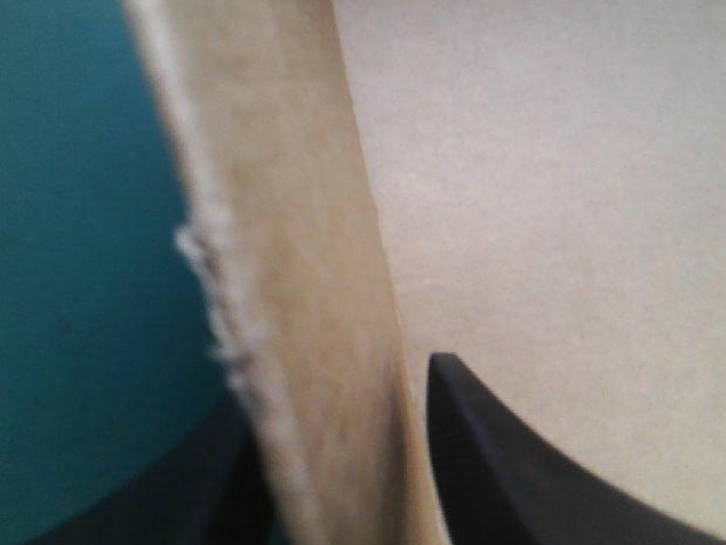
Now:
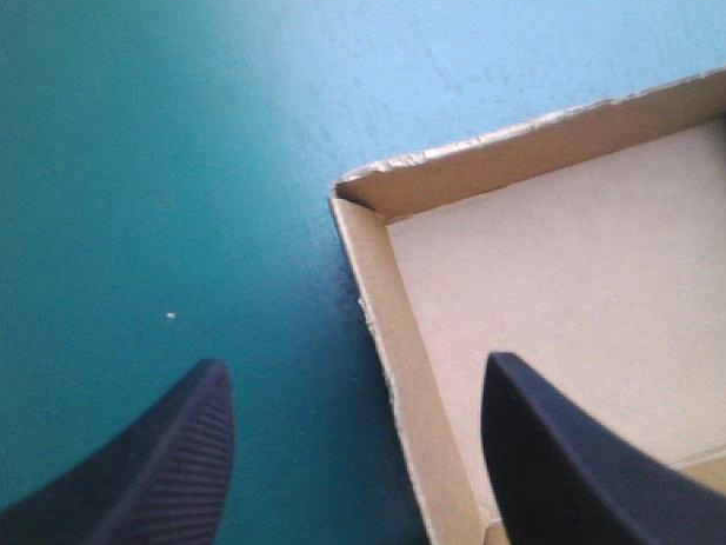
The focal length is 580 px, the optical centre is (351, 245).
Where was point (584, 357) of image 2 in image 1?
out of view
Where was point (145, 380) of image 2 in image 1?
out of view
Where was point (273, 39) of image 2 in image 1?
out of view
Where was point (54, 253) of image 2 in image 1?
out of view
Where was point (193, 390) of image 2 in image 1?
on the gripper
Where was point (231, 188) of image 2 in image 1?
out of view
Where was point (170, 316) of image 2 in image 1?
out of view
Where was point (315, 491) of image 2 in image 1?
out of view
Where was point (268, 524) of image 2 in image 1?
out of view
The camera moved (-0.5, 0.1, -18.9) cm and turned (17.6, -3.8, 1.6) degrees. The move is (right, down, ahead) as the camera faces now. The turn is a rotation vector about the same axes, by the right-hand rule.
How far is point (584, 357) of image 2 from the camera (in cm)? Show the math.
In image 1: out of view, so can't triangulate
Depth by eye: about 31.2 cm
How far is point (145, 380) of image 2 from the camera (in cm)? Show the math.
In image 1: out of view, so can't triangulate
Depth by eye: about 33.0 cm
